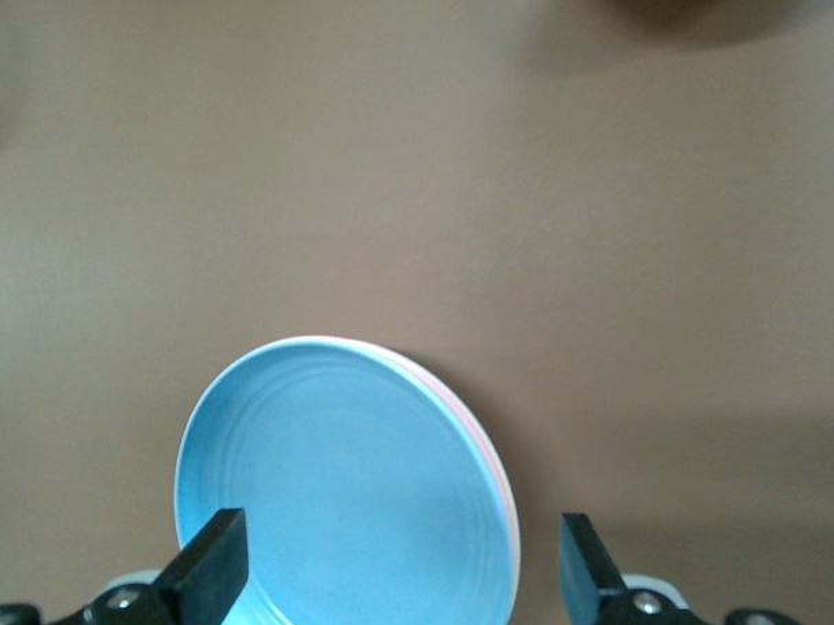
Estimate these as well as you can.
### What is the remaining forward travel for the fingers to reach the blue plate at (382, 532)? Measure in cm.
roughly 11.6 cm

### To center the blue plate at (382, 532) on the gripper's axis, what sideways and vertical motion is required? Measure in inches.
left: 0.8 in and down: 2.5 in

